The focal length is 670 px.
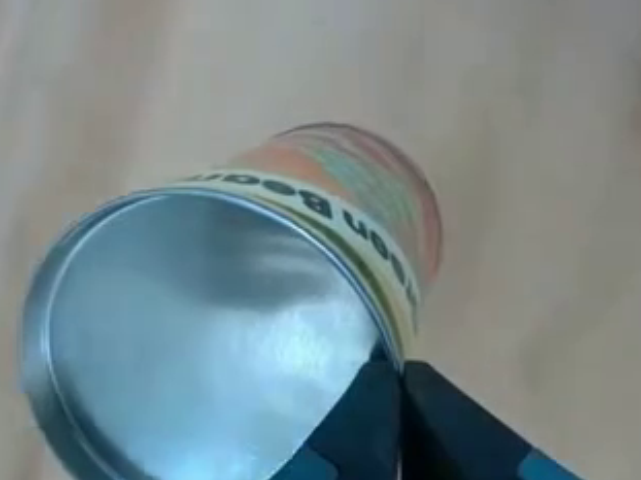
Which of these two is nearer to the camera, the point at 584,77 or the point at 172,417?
the point at 172,417

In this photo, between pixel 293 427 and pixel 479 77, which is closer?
pixel 293 427

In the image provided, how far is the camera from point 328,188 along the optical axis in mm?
129

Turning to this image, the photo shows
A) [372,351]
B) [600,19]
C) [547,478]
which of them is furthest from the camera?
[600,19]

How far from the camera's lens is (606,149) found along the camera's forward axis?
33.4cm

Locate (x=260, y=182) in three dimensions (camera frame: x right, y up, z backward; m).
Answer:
(-0.011, 0.010, -0.120)

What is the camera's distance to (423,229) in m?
0.172

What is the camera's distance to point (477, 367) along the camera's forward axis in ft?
1.145

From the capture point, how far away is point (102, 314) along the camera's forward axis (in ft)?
0.428

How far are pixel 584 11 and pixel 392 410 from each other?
0.306m

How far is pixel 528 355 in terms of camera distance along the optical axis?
34.6cm

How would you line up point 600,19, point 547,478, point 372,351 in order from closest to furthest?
1. point 547,478
2. point 372,351
3. point 600,19

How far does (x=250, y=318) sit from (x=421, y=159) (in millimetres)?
229

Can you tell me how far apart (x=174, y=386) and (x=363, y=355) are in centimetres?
3.9

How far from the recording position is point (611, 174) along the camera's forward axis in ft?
1.098

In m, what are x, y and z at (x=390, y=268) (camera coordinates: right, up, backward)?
(0.013, -0.005, -0.122)

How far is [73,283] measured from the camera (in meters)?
0.128

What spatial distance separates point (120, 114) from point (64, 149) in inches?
1.45

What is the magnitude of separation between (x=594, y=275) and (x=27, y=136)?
0.311m

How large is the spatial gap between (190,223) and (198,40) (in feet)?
0.818

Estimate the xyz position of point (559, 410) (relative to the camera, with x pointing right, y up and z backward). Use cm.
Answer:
(12.6, -9.1, -34.5)

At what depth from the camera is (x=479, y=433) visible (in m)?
0.077
